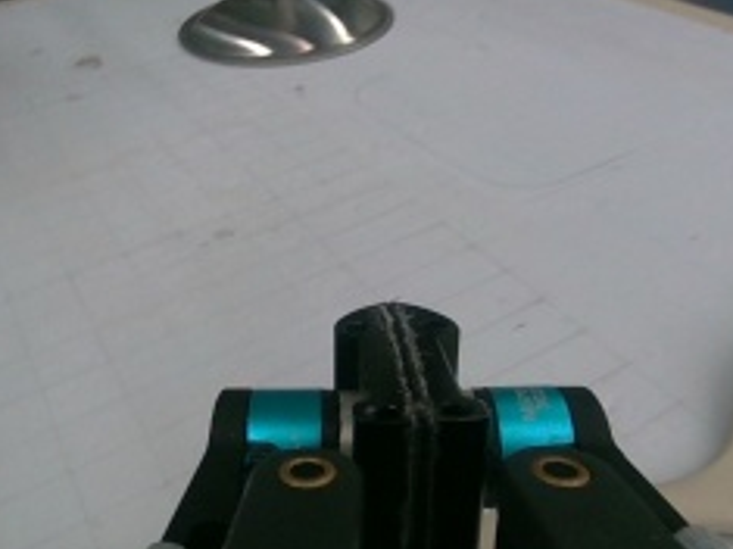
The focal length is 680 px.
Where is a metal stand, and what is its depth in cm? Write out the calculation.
Location: (291, 20)
Edge pixels: (191, 15), (391, 15)
Size in the image = 391 − 191 = 200 px
Physical size ≈ 14.1 cm
Distance from the camera = focal length × physical size ÷ size in the image = 680 × 14.1 ÷ 200 = 47.9 cm
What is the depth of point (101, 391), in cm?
22.4
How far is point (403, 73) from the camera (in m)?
0.39
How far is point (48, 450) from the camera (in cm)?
20.7
